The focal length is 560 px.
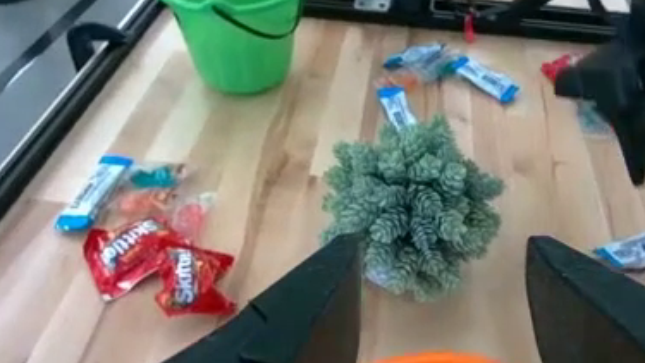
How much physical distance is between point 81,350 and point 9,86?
1997 mm

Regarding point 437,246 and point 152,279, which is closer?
point 437,246

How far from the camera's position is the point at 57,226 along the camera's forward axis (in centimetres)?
54.3

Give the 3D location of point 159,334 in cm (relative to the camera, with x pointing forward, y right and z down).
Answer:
(47.0, -12.8, 12.2)

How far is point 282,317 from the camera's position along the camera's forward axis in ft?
0.24

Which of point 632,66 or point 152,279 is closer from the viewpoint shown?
point 632,66

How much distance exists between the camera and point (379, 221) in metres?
0.40

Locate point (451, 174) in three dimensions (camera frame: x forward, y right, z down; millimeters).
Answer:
(394, 93, -5)

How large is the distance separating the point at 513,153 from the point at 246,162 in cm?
29.3

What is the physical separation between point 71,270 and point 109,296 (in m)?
0.05

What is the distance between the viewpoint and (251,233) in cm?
54.0

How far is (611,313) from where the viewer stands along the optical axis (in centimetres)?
6.9

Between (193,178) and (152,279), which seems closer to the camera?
(152,279)

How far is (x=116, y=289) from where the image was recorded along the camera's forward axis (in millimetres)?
497

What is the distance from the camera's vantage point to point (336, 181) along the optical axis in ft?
1.48

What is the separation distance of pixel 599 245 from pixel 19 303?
0.52 meters

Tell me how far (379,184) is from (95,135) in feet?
1.21

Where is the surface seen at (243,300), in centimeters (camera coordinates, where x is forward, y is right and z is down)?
(48.8, -6.5, 10.0)

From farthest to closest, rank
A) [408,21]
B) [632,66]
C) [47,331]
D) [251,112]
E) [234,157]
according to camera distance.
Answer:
[408,21] > [251,112] > [234,157] > [47,331] > [632,66]

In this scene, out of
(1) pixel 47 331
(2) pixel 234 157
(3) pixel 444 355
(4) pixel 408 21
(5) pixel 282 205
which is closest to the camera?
(3) pixel 444 355

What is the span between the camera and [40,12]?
2536 mm

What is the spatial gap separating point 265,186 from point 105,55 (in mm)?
309

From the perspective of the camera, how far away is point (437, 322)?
0.46 meters
